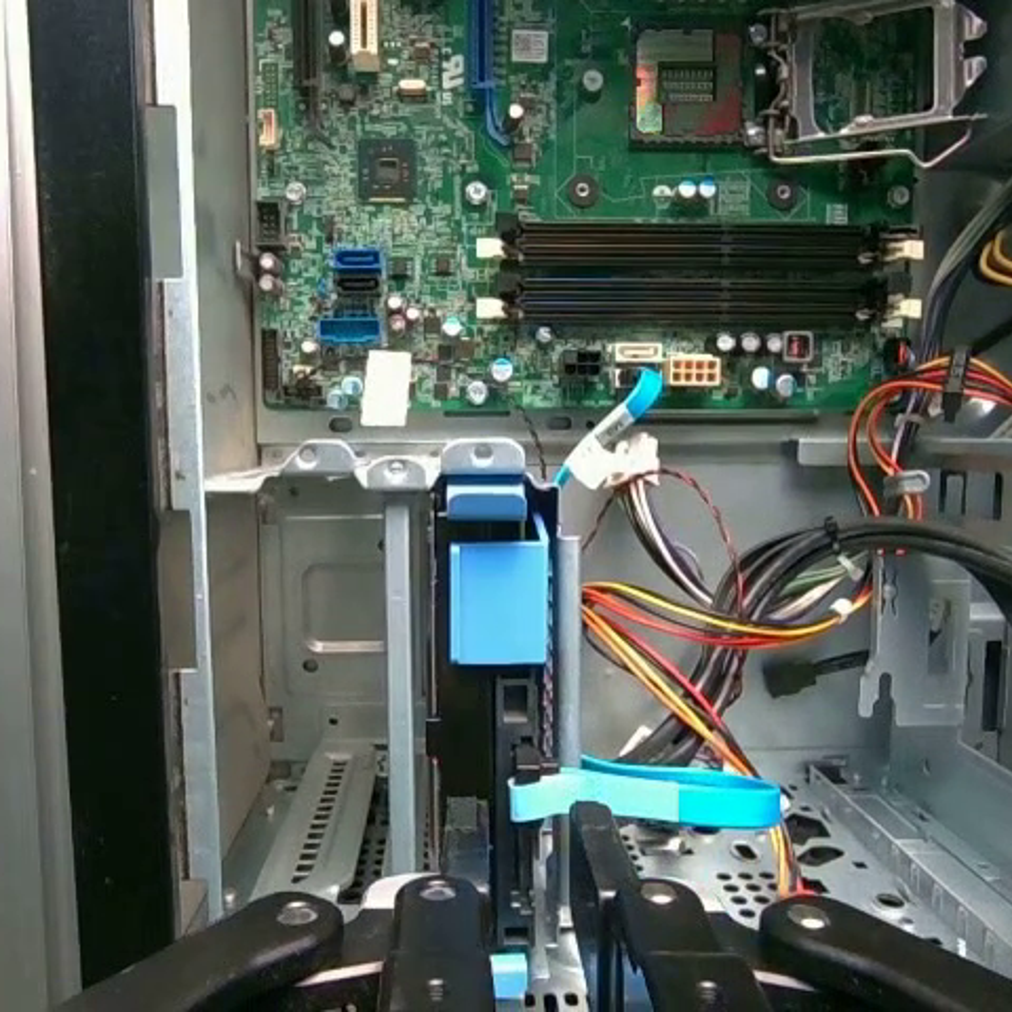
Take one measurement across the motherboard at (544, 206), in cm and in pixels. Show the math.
Real size ≈ 24.1 cm
Edges: (256, 206), (913, 206)
Apparent size = 913 - 256 = 657 px
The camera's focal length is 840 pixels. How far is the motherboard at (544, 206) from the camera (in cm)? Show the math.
Depth = focal length · real size / apparent size = 840 · 24.1 / 657 = 30.8 cm
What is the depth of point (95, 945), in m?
0.163
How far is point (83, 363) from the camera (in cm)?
15.2
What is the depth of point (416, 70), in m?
0.298
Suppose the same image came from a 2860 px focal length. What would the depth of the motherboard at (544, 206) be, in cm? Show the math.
Depth = focal length · real size / apparent size = 2860 · 24.1 / 657 = 104.9 cm
